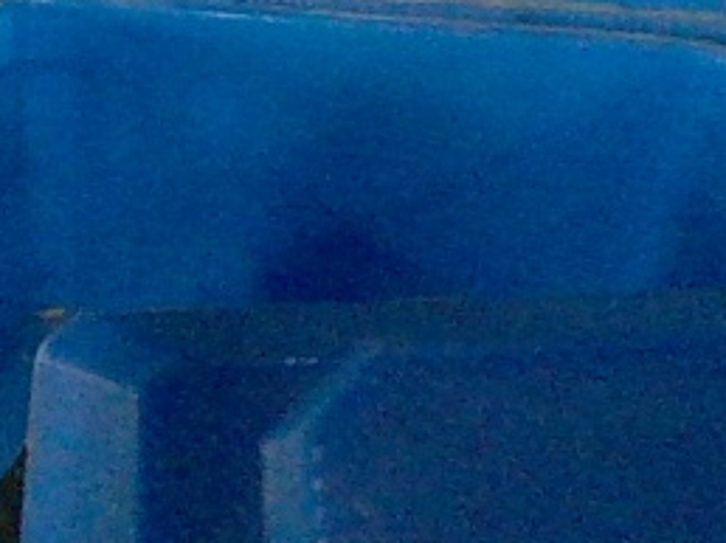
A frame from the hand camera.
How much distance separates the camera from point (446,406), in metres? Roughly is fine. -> 0.07m
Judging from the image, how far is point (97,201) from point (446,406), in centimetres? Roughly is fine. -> 45cm
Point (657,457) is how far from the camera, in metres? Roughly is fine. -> 0.07m
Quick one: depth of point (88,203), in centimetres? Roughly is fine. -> 50cm
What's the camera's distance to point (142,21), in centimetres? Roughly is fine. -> 47cm
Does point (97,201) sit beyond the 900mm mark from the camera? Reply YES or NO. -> NO
